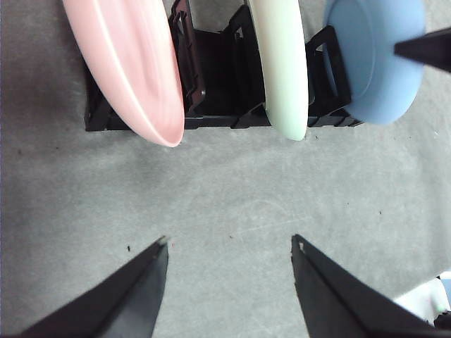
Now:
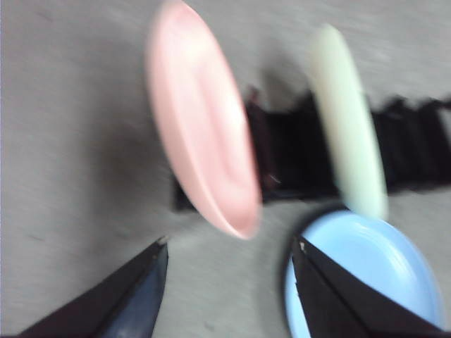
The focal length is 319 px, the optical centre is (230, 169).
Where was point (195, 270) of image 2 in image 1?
[114, 192]
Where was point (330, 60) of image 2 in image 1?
out of view
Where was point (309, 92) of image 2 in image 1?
[239, 8]
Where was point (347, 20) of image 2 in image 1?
out of view
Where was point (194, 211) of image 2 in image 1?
[113, 131]
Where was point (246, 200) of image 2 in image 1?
[173, 115]
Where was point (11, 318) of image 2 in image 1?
out of view
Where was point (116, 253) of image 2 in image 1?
[19, 172]
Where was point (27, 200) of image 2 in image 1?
out of view
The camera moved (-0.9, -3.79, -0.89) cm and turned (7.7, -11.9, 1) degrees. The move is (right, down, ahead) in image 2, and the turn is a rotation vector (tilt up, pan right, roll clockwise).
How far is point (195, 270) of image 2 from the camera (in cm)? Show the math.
Same point in image 1: (114, 192)
Lens distortion: small
Without the rotation = (114, 192) rotated by (-7.7, 11.9, -1) degrees = (184, 235)
Shift in y = 235 - 270 = -35 px
Pixels from centre = 235 - 169 = 66 px
Depth = (focal length × move down - pixels from centre × move ahead) / shift = (319 × (-3.79) - 66 × (-0.89)) / (-35) = (-1209.01 - (-58.74)) / (-35) = -1150.27 / (-35) = 32.9 cm
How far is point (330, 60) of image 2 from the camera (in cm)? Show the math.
Same point in image 1: out of view, so can't triangulate
Depth ≈ 27.3 cm
